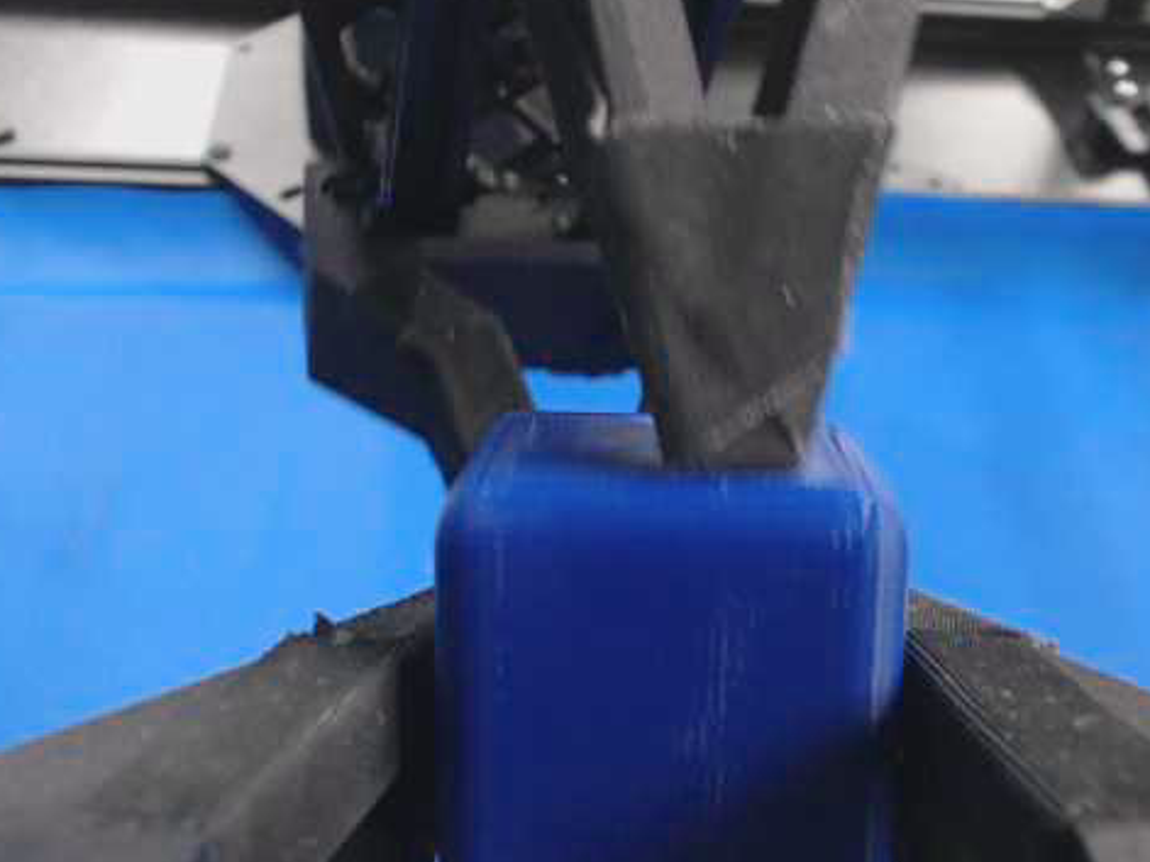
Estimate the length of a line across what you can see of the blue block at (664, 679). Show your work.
Real size ~ 3.9 cm
Opposite edges: (439, 677), (900, 682)
Size in pixels = sqrt((900 - 439)**2 + (682 - 677)**2) = 461 px
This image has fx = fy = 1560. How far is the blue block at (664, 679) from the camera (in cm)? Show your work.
Depth = focal length * real size / size in pixels = 1560 * 3.9 / 461 = 13.2 cm
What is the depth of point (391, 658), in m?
0.130
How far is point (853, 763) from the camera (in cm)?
12.8
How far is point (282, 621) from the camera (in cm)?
48.6
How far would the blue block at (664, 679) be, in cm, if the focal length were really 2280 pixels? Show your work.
Depth = focal length * real size / size in pixels = 2280 * 3.9 / 461 = 19.3 cm
